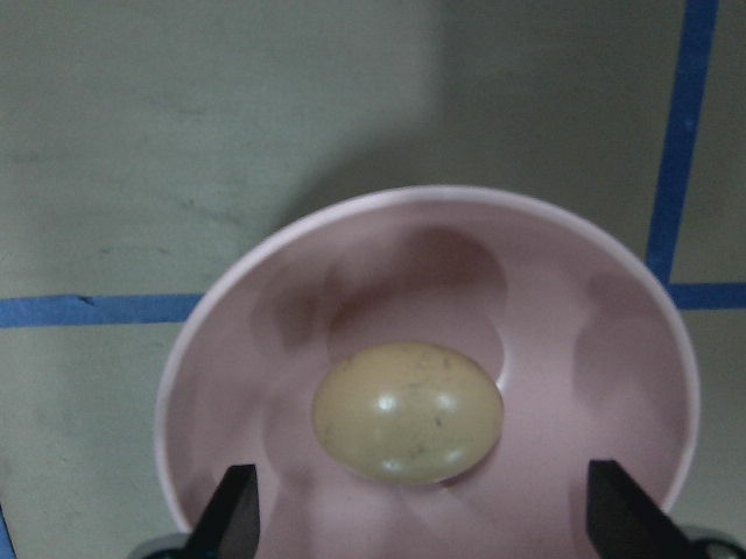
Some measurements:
Across and up/down, how far is the egg from where the TCP is pointing? -> left 0.4 centimetres, up 2.6 centimetres
i need the depth for the egg -> 13.8 centimetres
